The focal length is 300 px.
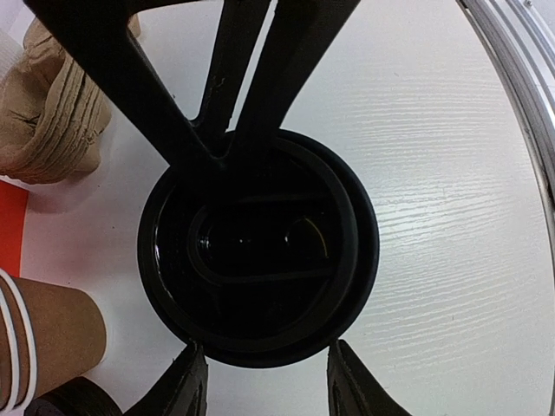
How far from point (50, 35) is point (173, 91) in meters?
0.122

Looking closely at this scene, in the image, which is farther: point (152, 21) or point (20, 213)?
point (152, 21)

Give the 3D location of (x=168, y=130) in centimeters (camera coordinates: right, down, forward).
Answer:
(-2.3, -1.7, 6.3)

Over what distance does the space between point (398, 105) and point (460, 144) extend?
5.7 cm

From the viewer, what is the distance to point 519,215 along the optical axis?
17.0cm

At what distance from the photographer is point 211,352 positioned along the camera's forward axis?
0.309 ft

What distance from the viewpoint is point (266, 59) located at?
6.4cm

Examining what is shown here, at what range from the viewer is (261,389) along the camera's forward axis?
0.556 feet

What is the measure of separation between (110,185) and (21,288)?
119mm

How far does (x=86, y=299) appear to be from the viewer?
0.594 ft

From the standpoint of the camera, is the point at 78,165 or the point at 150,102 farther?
the point at 78,165

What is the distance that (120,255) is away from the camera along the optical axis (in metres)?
0.205

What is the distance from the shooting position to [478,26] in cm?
21.4

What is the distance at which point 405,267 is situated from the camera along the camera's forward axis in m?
0.176

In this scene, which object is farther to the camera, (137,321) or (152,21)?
(152,21)

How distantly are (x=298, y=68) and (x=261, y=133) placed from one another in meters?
0.021

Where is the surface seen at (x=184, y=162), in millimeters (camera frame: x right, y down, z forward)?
(-22, -10, 74)

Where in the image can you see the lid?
(260, 260)
